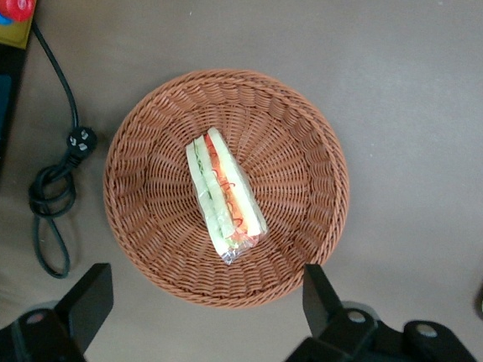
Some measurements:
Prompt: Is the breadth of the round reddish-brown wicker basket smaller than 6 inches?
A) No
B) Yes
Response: A

